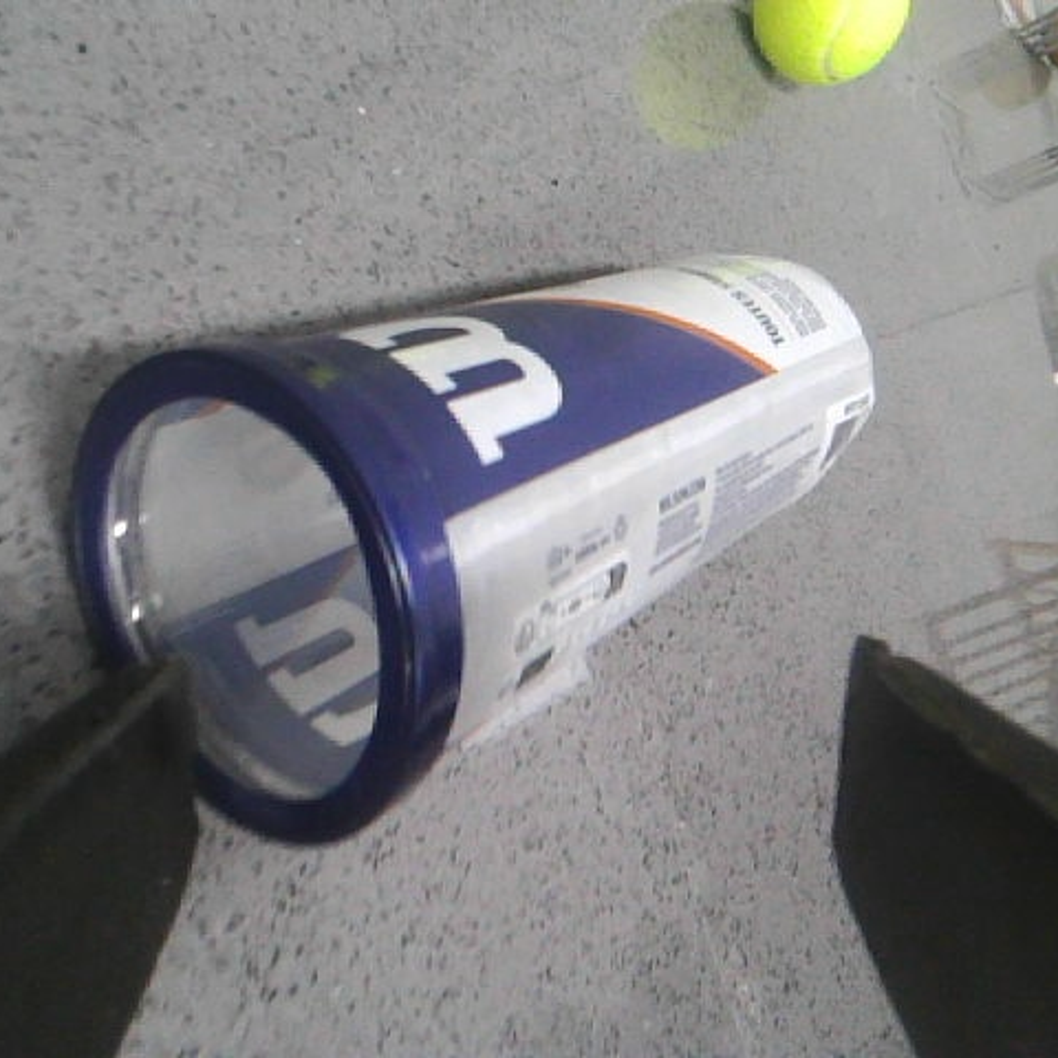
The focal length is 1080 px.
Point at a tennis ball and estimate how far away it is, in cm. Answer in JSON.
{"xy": [821, 42], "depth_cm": 45.8}
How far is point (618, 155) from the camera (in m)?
0.37
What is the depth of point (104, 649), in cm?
18.5
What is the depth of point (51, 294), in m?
0.20
